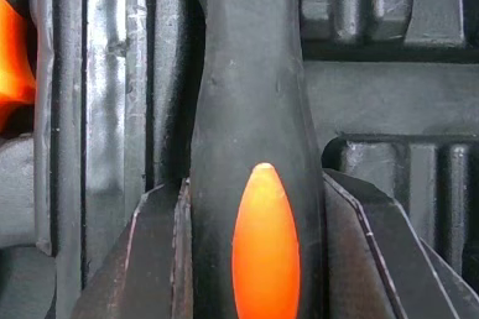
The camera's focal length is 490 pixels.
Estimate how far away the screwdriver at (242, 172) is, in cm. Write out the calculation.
Physical span ≈ 2.2 cm
Edges: (189, 174), (321, 170)
Apparent span = sqrt((321 - 189)^2 + (174 - 170)^2) = 132 px
Depth = focal length * physical span / apparent span = 490 * 2.2 / 132 = 8.2 cm
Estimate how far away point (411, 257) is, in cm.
6.5
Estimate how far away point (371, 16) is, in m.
0.102
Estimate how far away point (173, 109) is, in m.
0.098
